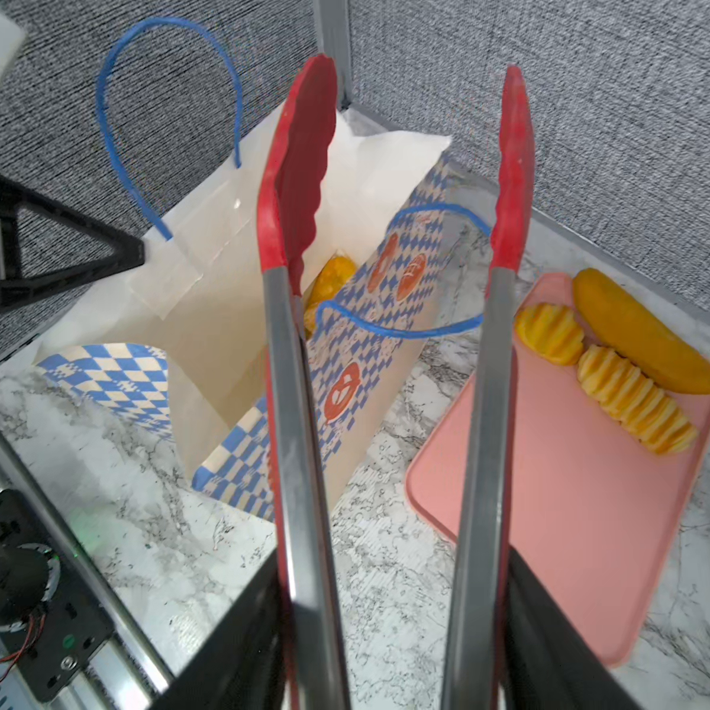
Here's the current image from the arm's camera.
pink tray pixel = [570, 491]
